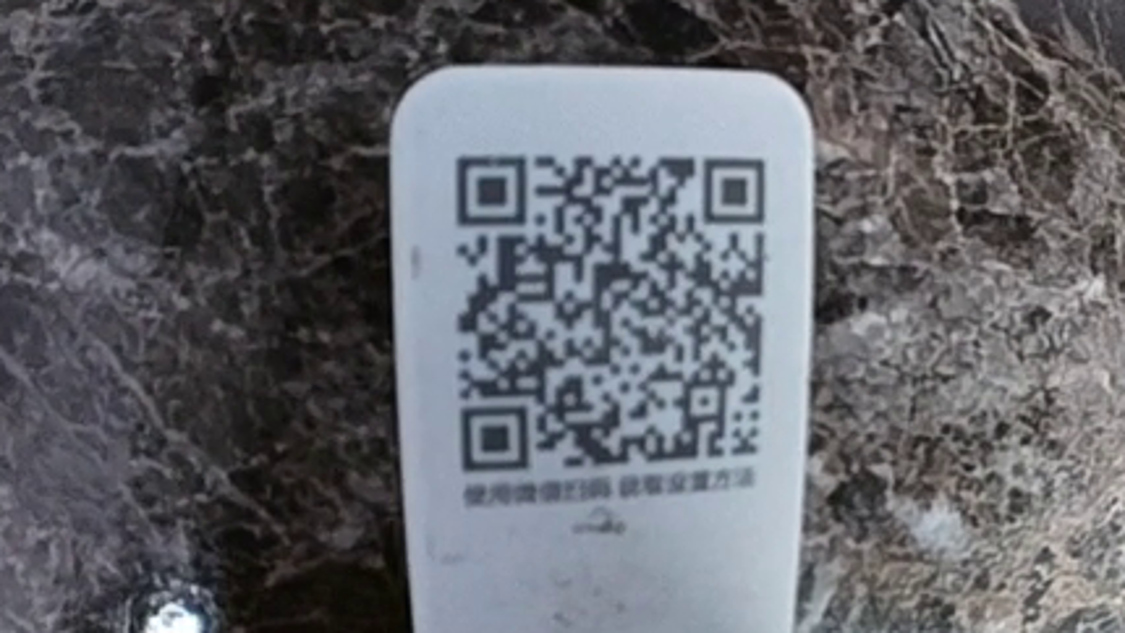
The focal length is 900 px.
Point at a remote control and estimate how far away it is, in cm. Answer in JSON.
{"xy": [603, 228], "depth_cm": 7.2}
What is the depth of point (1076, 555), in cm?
11.0
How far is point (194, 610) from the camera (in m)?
0.088
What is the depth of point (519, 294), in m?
0.072
